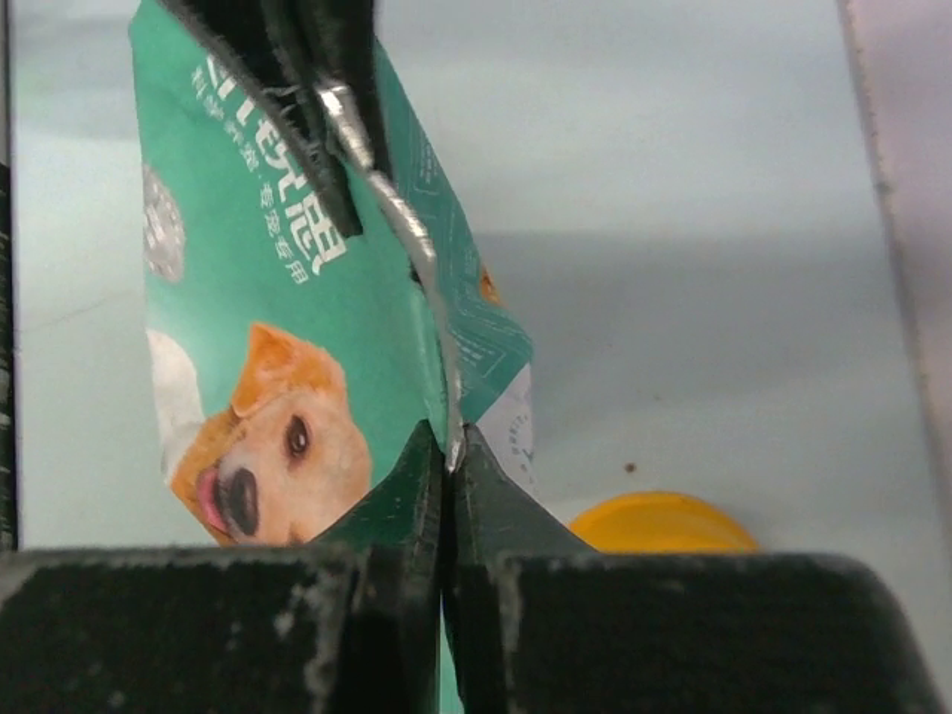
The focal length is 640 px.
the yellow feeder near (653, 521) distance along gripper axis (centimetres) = 12
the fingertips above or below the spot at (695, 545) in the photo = above
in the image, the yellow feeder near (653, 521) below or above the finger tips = below
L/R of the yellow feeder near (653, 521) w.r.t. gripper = right
